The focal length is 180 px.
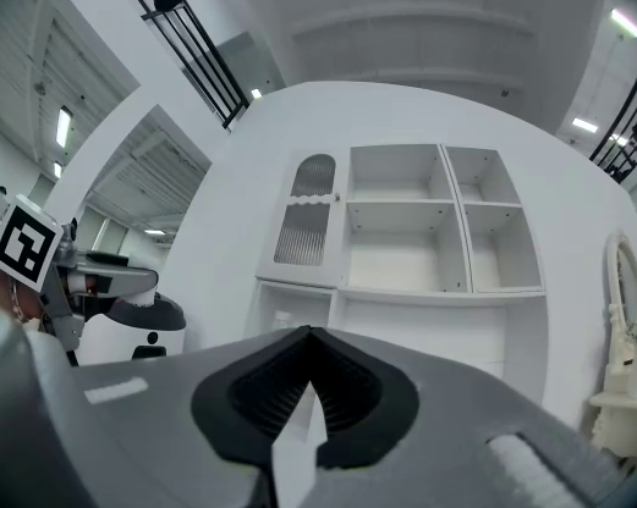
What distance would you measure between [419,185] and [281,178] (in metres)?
0.810

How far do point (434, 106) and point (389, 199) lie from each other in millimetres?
1174

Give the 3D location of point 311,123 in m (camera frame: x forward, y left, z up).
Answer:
(1.264, 0.052, 1.033)

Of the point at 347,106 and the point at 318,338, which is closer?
the point at 318,338

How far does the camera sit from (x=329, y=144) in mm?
1099

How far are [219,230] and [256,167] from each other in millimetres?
537

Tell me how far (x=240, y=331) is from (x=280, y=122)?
1.678 meters

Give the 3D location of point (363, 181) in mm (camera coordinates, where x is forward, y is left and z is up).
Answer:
(921, -243, 384)

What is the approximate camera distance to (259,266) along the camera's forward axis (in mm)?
629

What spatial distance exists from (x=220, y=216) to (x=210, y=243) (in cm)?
20.3

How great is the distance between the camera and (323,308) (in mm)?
765

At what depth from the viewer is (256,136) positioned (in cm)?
144.7

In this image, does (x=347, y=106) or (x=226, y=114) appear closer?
(x=347, y=106)

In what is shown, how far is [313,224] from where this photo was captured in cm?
63.3

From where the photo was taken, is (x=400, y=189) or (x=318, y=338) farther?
(x=400, y=189)

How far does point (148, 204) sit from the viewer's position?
10.107 feet

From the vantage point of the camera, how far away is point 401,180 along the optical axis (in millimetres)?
859

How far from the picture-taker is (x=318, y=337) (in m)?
0.099

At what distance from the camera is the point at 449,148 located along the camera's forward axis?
0.606 metres

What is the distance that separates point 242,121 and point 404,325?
2.394m

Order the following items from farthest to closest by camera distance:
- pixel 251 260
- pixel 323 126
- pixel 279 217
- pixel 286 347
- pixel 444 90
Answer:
pixel 444 90, pixel 323 126, pixel 251 260, pixel 279 217, pixel 286 347

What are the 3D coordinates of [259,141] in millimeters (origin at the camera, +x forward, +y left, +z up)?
(1384, 506, 977)

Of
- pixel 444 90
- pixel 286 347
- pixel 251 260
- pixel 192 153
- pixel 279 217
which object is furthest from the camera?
pixel 444 90
